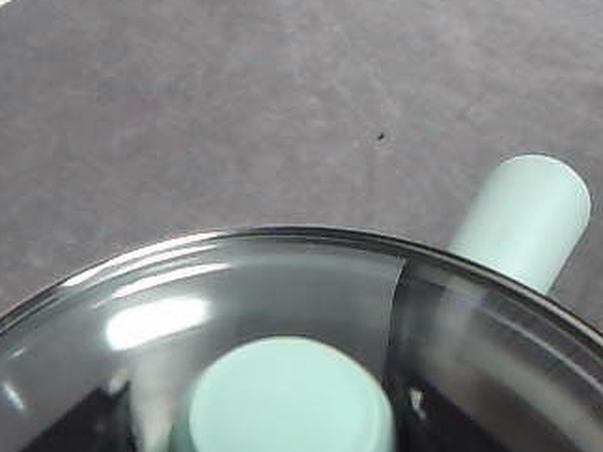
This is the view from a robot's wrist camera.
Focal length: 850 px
Tell me the distance from the viewpoint to pixel 361,182. Give it in m. Just the number. -> 0.433
What's the spatial distance between pixel 469,247 and pixel 239,217 (m)? Just the number. -> 0.195
Who is nearer to the camera, pixel 469,247 or pixel 475,284? -> pixel 475,284
Give me the range from the camera to pixel 58,436. Give it in m. Just the number. -> 0.101
Under 0.4 m from the camera, pixel 312,36? -> No
